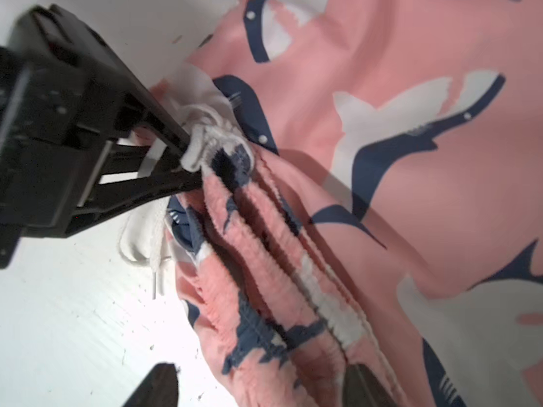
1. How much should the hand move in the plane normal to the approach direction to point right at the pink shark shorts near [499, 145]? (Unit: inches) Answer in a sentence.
The alignment correction needed for the pink shark shorts near [499, 145] in the tool frame is 4.5 in right and 1.4 in up.
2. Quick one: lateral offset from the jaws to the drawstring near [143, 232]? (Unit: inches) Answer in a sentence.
The off-center distance of the drawstring near [143, 232] from the gripper centerline is 2.7 in left.
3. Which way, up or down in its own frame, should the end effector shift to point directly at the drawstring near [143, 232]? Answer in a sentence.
For pointing at the drawstring near [143, 232], the required vertical shift in the end effector's frame is down.
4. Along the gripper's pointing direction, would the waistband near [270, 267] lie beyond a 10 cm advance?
No
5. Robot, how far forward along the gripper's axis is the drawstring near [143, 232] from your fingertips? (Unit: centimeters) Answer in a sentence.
Measured along the approach axis, the fingertips are short of the drawstring near [143, 232] by 10.3 cm.
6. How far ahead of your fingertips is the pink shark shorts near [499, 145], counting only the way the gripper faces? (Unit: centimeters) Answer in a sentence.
Moving straight along its axis, the tool tip reaches the level of the pink shark shorts near [499, 145] after 9.0 cm.
